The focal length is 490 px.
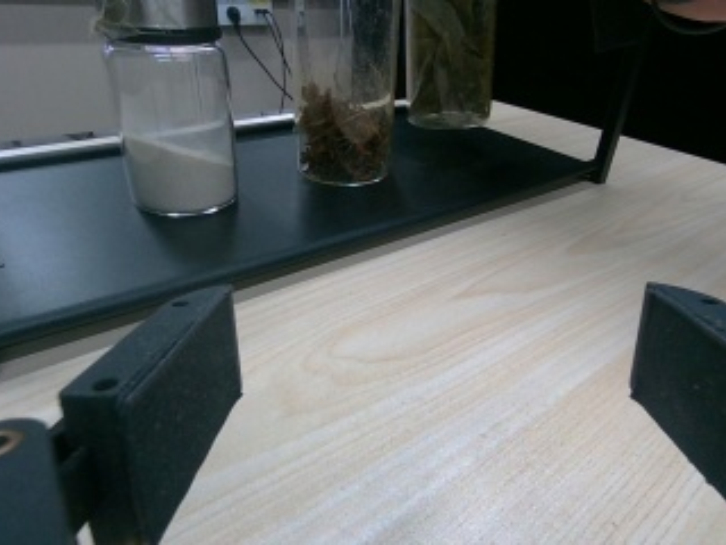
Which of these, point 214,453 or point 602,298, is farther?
point 602,298

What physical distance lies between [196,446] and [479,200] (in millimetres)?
252

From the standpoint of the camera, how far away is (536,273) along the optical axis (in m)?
0.251

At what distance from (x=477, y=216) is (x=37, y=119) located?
4.789 feet

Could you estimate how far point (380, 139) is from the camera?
0.315m

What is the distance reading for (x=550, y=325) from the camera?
0.700 feet

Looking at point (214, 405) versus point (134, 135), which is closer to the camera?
point (214, 405)

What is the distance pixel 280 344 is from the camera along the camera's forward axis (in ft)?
0.656

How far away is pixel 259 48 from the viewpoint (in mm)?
1571

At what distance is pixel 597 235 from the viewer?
29.4 centimetres

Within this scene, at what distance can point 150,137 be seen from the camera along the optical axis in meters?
0.250

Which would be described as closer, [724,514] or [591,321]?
[724,514]

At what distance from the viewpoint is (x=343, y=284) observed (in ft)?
0.780

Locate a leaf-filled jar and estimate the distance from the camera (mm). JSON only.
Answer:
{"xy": [450, 62], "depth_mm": 341}

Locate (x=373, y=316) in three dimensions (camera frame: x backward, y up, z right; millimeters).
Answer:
(-217, -19, 5)

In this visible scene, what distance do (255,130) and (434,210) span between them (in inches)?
7.69

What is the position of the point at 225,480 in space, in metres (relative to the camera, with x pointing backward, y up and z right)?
(-0.147, -0.061, -0.040)

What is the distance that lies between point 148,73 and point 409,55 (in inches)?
7.56
